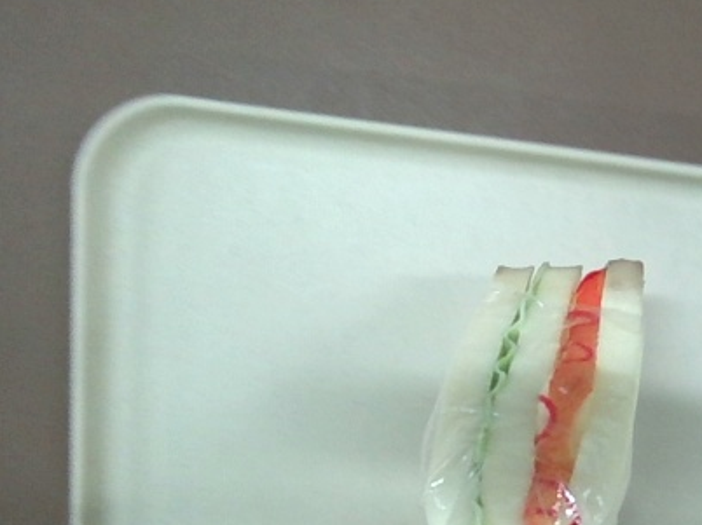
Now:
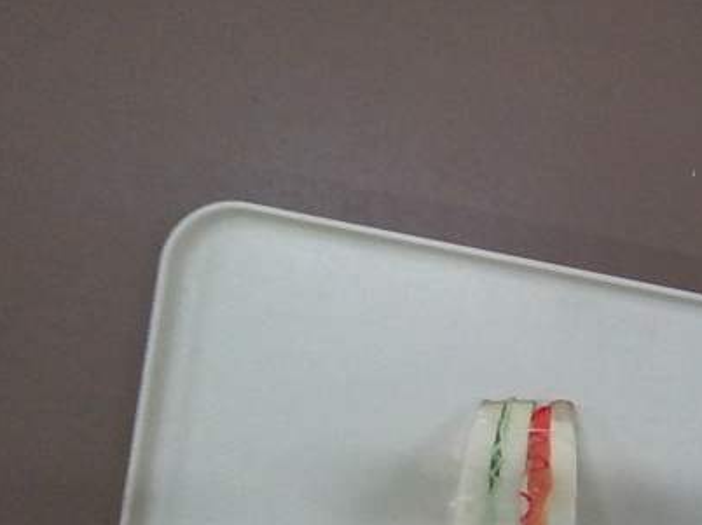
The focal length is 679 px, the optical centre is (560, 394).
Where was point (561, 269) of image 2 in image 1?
[617, 161]
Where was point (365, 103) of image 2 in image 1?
out of view
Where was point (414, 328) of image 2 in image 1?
[426, 257]
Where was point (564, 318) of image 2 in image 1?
[625, 228]
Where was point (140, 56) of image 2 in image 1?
out of view
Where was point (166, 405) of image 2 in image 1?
[111, 382]
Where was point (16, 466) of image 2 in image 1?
out of view
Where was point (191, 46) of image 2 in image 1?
out of view
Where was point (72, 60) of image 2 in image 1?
out of view
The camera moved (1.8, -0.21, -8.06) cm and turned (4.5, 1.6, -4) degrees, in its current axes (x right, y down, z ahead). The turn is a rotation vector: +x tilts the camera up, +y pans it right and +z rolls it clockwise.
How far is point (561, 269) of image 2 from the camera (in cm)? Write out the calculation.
Match in image 1: (617, 161)
Lens distortion: small
Corrected for the turn = (617, 161) rotated by (-4.5, -1.6, 4) degrees = (611, 223)
Shift in x = 611 - 561 = 50 px
Pixels from centre = 611 - 560 = 51 px
Depth = (focal length · move right - pixels from centre · move ahead) / shift = (679 · 1.8 - 51 · (-8.06)) / 50 = (1222.2 - (-411.06)) / 50 = 1633.26 / 50 = 32.7 cm
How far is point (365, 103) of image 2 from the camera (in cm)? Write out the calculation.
Match in image 1: out of view, so can't triangulate
Estimated depth ≈ 31.7 cm
